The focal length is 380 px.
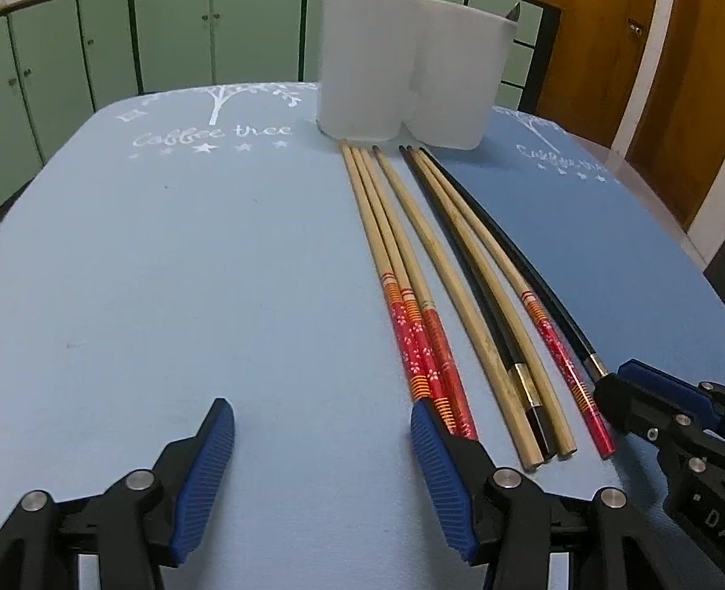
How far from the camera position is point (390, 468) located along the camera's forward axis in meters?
0.116

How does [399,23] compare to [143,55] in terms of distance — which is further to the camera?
[143,55]

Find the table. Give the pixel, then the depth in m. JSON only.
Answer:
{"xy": [136, 286], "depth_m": 0.151}

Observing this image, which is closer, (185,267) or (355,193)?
(185,267)

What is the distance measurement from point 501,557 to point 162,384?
121mm

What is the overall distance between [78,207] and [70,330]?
106 mm

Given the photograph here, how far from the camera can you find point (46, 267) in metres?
0.151

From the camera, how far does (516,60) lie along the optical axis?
147.8 cm

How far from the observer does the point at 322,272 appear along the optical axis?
17.3cm

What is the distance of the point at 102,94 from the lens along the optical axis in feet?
4.367

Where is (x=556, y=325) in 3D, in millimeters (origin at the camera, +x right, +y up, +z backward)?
(98, -14, -173)

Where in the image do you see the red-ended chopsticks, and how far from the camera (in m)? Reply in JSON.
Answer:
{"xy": [421, 355], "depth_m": 0.146}

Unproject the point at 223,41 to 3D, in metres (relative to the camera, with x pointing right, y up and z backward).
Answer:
(-0.652, 1.270, -1.496)

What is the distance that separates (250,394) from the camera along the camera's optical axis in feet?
0.414

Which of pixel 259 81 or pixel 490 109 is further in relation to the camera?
pixel 259 81

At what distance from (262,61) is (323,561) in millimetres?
1994

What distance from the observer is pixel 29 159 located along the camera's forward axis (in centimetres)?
95.9

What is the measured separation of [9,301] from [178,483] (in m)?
0.155

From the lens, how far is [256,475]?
10.7 cm
